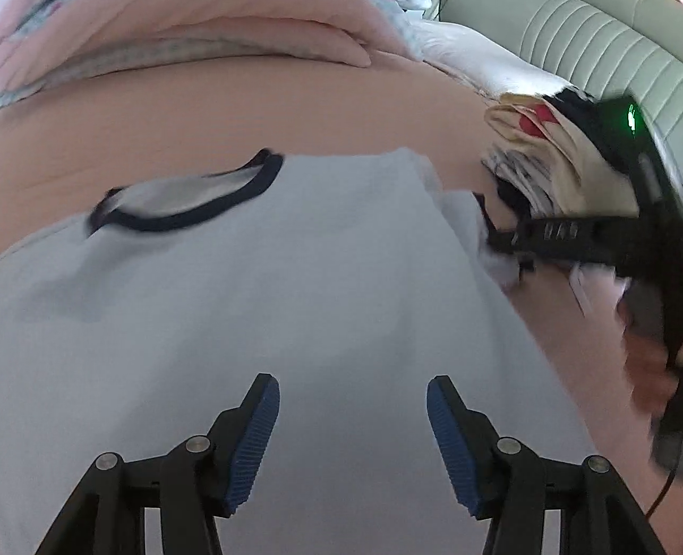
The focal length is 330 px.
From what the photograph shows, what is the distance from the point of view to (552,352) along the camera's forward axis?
7.82 inches

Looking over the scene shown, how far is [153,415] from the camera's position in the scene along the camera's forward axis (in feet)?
0.430

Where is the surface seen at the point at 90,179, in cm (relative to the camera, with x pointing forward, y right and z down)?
(23.0, -23.5, -9.6)

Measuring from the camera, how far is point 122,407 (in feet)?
0.425

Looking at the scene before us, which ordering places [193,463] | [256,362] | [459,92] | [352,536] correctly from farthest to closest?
[459,92], [256,362], [352,536], [193,463]

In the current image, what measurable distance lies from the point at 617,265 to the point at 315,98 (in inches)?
14.47

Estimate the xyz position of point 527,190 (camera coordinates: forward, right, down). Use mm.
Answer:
(257, 168, -81)

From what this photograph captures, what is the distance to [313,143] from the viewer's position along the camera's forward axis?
29.6cm

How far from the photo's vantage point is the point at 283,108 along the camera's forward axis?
0.335 meters

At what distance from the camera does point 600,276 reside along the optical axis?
26.3cm

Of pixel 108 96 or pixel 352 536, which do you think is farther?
pixel 108 96

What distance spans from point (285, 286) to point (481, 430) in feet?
0.440

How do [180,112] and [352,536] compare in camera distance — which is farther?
[180,112]

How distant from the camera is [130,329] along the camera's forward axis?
0.155 m

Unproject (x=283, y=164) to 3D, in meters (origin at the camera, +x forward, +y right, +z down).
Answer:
(0.250, -0.046, -0.091)

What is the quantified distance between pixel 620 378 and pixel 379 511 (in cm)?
23.4

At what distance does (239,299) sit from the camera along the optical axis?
17.7cm

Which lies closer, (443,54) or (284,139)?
(284,139)

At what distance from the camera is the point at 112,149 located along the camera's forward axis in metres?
0.259

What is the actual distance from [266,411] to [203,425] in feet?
0.197

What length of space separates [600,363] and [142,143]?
0.469 m

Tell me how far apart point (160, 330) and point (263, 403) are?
0.316 feet

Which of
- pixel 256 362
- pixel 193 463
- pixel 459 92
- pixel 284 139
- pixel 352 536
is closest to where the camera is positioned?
pixel 193 463
